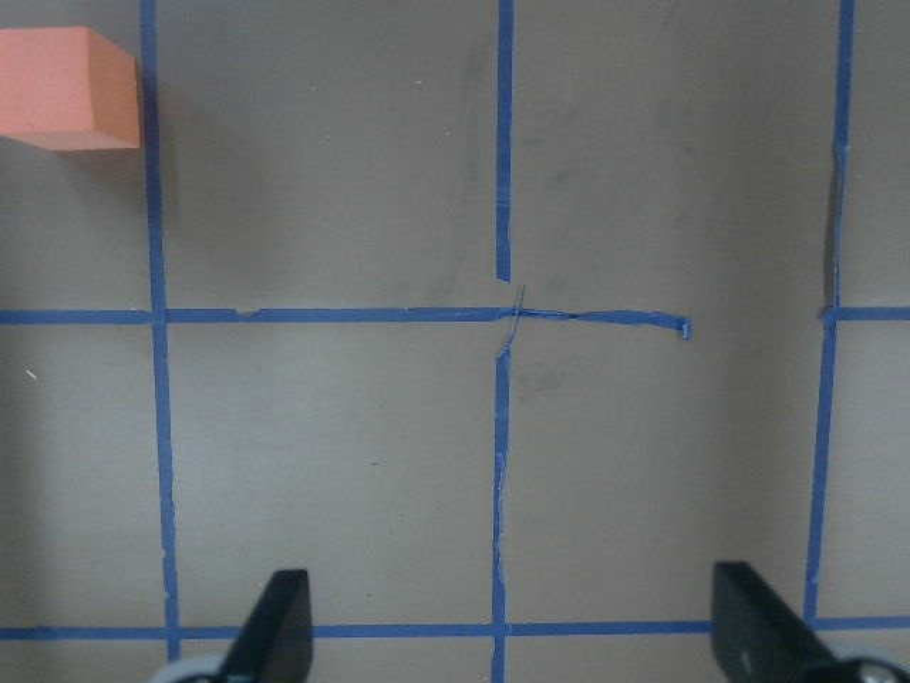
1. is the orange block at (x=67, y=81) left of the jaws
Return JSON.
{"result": true}
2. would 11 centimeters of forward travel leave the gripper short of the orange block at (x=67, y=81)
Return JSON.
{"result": true}
